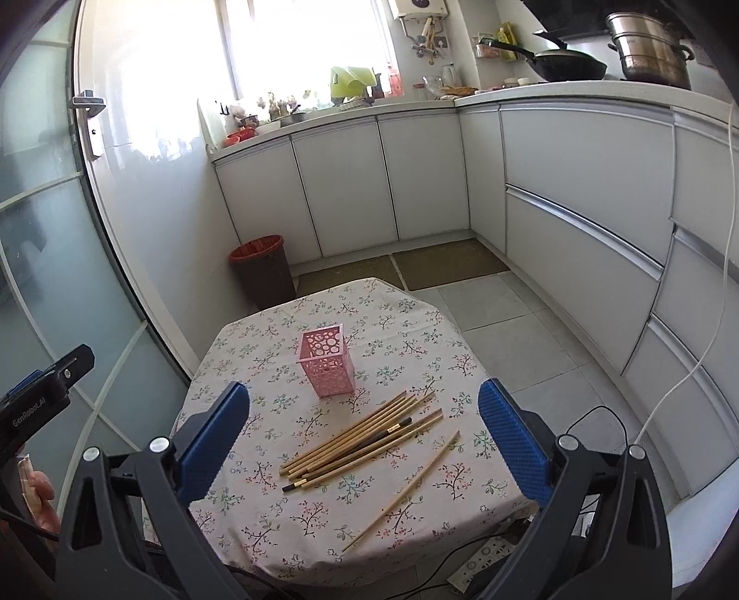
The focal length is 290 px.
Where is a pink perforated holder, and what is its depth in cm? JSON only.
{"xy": [327, 361], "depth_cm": 43.7}
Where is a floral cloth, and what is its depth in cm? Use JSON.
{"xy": [286, 518], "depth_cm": 30.1}
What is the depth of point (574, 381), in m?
0.627
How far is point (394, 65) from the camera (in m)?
1.303
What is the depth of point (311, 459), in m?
0.377
